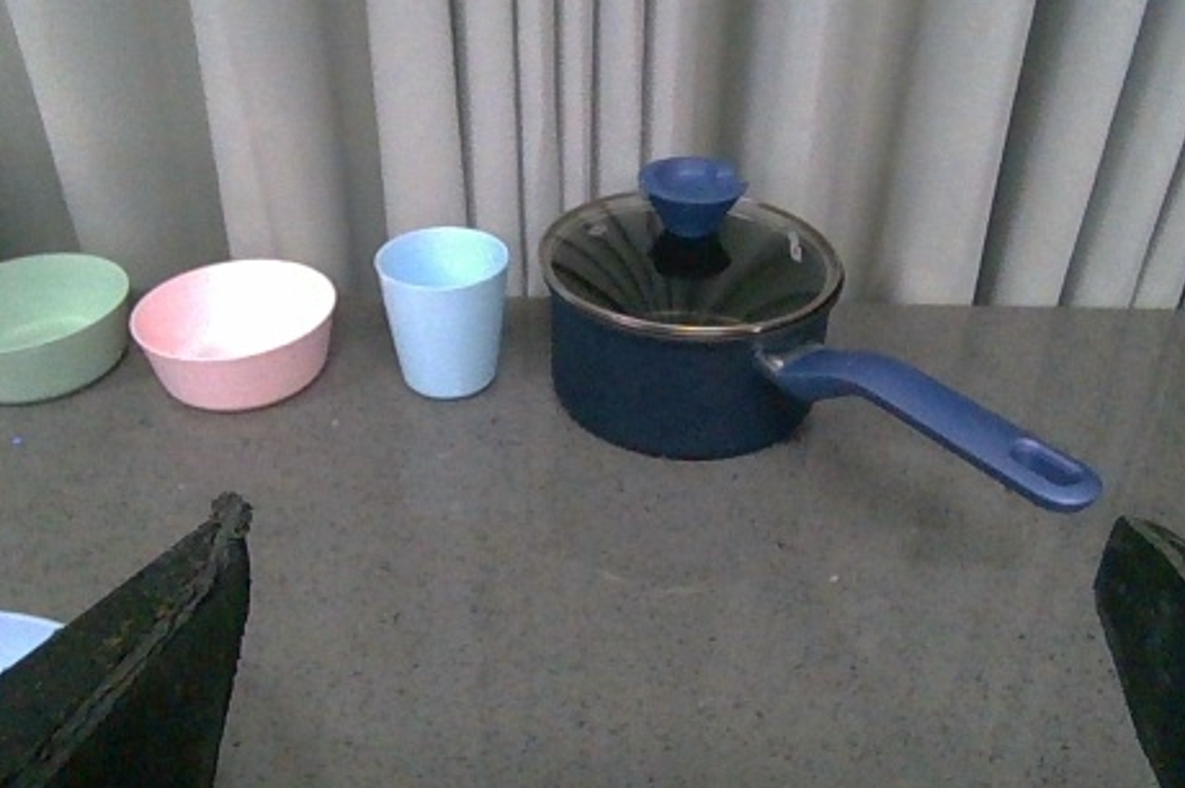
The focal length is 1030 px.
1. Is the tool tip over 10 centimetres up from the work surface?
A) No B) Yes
B
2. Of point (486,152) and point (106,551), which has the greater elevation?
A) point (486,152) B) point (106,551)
A
